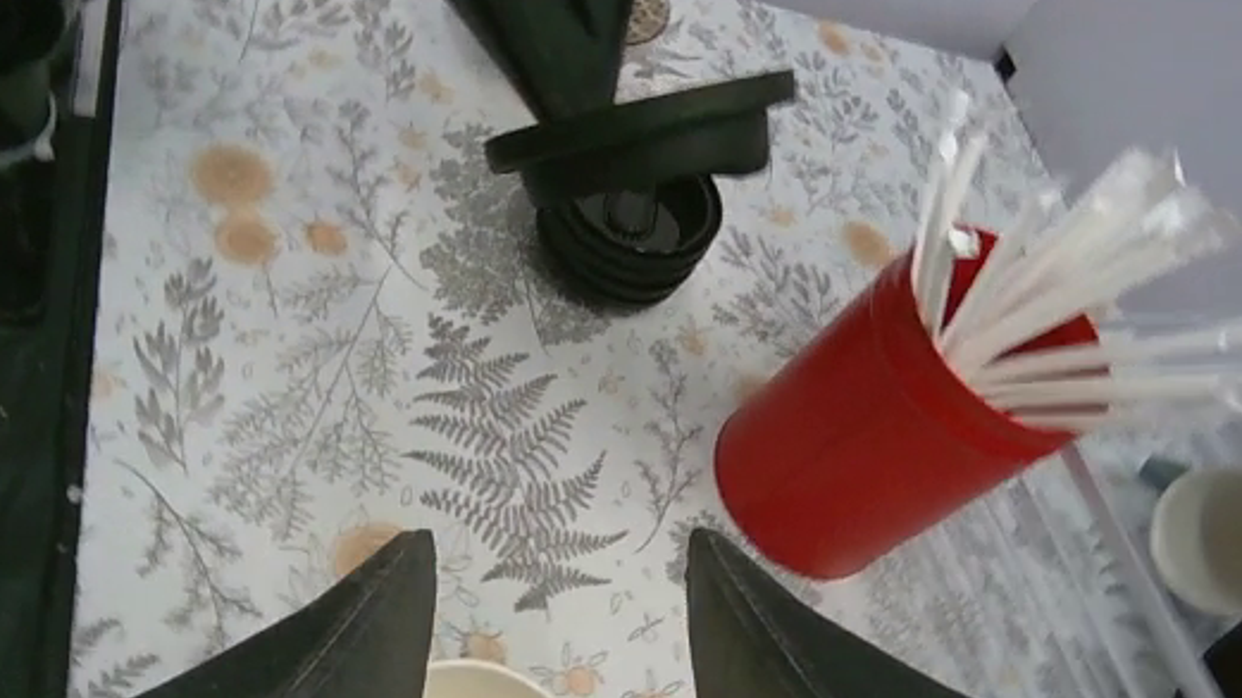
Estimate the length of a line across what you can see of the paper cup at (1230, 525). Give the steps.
Real size ≈ 8.1 cm
Endpoints: (1218, 616), (1239, 469)
Size in pixels = √((1239 − 1218)² + (616 − 469)²) = 148 px
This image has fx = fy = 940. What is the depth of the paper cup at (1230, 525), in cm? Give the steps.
Distance from the camera = focal length × real size / size in pixels = 940 × 8.1 / 148 = 51.4 cm
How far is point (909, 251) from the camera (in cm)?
38.1
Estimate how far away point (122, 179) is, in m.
0.440
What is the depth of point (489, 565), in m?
0.412
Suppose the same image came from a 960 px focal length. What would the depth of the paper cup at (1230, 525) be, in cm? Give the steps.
Distance from the camera = focal length × real size / size in pixels = 960 × 8.1 / 148 = 52.5 cm
